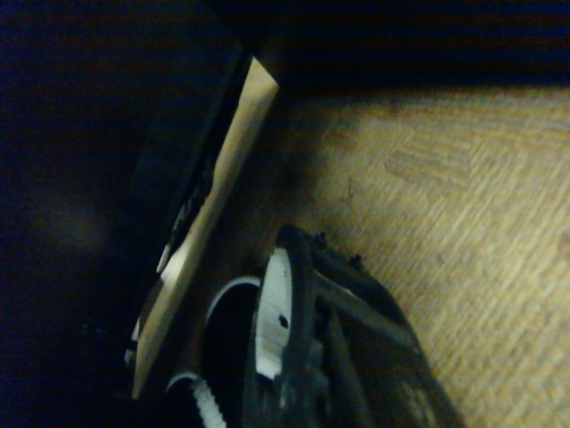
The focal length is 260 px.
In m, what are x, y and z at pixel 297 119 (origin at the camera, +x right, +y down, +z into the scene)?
(0.019, -0.050, 0.176)

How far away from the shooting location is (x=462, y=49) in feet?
0.248

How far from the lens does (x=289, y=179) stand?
154mm

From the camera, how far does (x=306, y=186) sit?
0.135 metres

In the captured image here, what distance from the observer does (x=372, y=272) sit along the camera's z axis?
0.084 metres

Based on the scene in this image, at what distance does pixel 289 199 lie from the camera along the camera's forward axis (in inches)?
5.74

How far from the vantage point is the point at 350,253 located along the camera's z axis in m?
0.094

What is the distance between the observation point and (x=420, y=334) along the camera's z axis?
66 millimetres

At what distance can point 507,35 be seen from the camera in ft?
0.208

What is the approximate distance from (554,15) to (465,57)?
2.5cm

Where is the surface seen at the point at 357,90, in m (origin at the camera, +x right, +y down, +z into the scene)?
(0.043, -0.050, 0.128)
